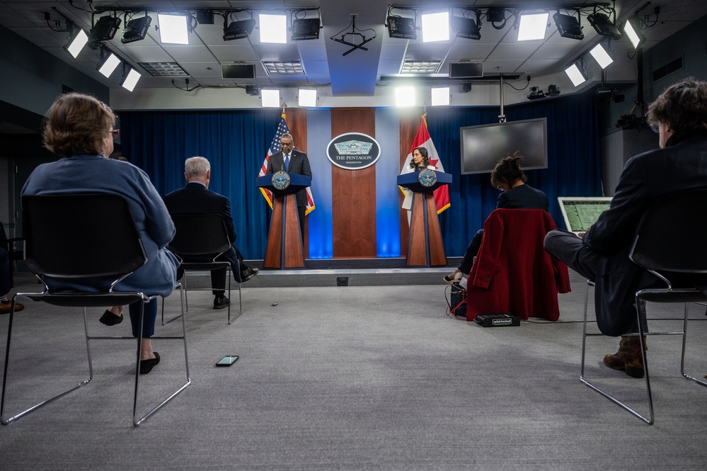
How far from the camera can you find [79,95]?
149cm

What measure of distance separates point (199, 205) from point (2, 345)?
4.70 feet

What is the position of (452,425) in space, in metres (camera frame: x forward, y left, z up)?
(1.32, -0.34, -0.65)

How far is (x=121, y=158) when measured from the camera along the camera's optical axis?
121 inches

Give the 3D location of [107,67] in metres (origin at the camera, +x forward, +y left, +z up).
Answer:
(5.32, 3.41, 2.32)

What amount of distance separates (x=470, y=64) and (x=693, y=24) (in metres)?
2.68

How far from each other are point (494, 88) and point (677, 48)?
8.76ft

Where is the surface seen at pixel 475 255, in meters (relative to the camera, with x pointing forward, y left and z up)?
(3.19, -1.01, -0.16)

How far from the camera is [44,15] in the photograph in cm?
446

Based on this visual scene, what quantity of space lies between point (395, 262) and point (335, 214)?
6.04 ft

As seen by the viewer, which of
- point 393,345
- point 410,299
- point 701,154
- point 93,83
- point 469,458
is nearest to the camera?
point 469,458

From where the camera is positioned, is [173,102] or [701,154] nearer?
[701,154]

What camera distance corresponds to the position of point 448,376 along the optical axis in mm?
1754

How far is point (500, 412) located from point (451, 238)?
6.03 m

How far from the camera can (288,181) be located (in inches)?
180

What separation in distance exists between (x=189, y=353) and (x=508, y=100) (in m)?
6.90

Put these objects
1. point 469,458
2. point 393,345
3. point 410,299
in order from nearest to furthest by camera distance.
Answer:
point 469,458, point 393,345, point 410,299

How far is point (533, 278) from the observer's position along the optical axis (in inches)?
112

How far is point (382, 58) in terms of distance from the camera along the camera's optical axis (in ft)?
19.5

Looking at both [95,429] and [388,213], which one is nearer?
[95,429]

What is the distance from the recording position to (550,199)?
7.00 metres

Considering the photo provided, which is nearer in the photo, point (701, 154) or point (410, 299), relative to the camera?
point (701, 154)

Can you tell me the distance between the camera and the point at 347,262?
6.10 meters
